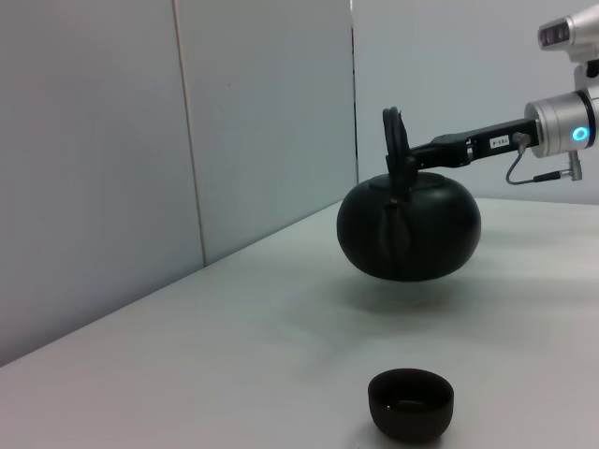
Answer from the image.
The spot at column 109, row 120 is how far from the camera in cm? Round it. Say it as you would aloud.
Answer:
Fifty-six centimetres.
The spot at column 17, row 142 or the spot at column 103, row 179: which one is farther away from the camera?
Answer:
The spot at column 103, row 179.
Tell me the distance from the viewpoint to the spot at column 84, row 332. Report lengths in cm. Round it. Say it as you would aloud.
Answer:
Fifty-four centimetres.
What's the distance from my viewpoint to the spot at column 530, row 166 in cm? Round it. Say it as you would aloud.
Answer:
Eighty-six centimetres.
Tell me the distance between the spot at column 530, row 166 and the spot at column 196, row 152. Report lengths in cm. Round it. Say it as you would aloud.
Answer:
Fifty-one centimetres.
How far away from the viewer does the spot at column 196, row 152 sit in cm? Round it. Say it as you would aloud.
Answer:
Sixty-six centimetres.
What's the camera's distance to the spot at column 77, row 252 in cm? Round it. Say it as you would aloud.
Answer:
Fifty-five centimetres.
